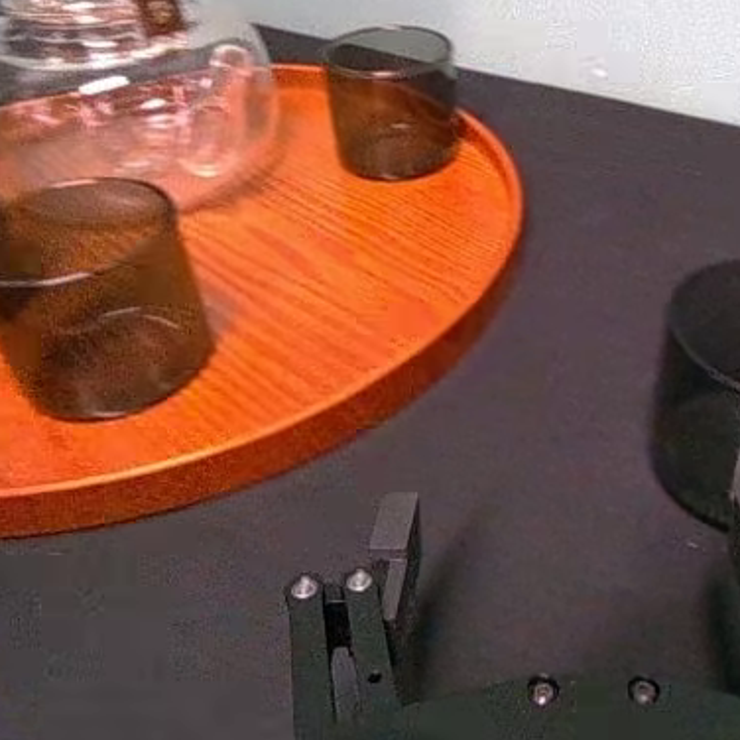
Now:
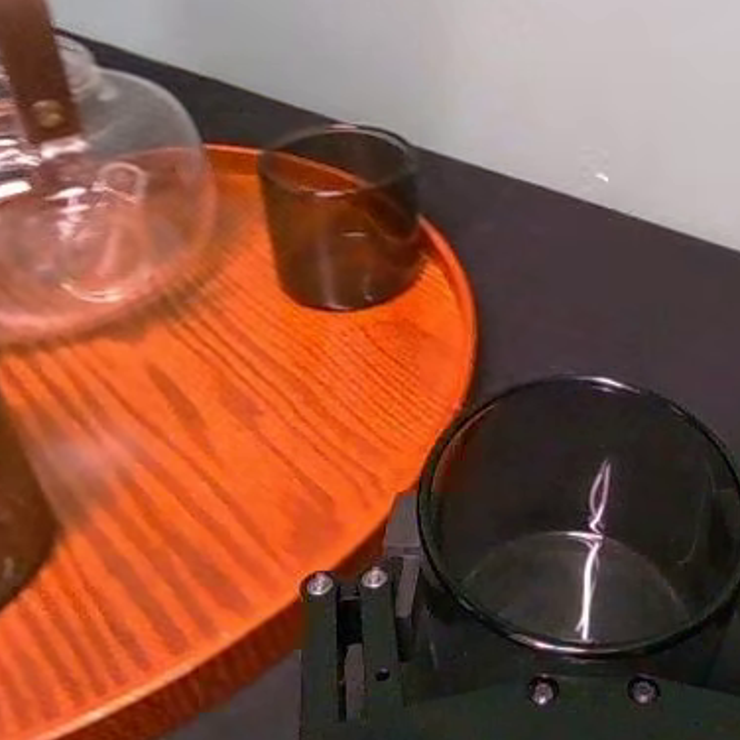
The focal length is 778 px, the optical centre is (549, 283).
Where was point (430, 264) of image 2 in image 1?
[465, 144]
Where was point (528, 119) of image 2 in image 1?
[532, 26]
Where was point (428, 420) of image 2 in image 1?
[490, 248]
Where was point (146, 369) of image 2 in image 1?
[248, 230]
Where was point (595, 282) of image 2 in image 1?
[606, 151]
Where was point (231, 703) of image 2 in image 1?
[378, 426]
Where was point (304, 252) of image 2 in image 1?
[366, 130]
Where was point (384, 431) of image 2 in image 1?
[455, 257]
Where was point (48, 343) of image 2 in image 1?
hidden
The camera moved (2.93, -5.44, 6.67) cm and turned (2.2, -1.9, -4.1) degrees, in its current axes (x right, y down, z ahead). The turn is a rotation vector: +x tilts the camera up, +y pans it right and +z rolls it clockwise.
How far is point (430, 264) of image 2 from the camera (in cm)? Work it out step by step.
In image 1: (465, 144)
Lens distortion: small
Without the rotation = (465, 144) rotated by (-2.2, 1.9, 4.1) degrees = (500, 170)
Shift in y = 170 - 264 = -94 px
Pixels from centre = 170 - 283 = -113 px
Depth = (focal length · move down - pixels from centre · move ahead) / shift = (778 · (-5.44) - (-113) · 6.67) / (-94) = (-4232.32 - (-753.71)) / (-94) = -3478.61 / (-94) = 37.0 cm
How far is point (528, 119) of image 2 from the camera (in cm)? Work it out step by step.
In image 1: (532, 26)
Lens distortion: small
Without the rotation = (532, 26) rotated by (-2.2, 1.9, 4.1) degrees = (575, 59)
Shift in y = 59 - 119 = -60 px
Pixels from centre = 59 - 283 = -224 px
Depth = (focal length · move down - pixels from centre · move ahead) / shift = (778 · (-5.44) - (-224) · 6.67) / (-60) = (-4232.32 - (-1494.08)) / (-60) = -2738.24 / (-60) = 45.6 cm
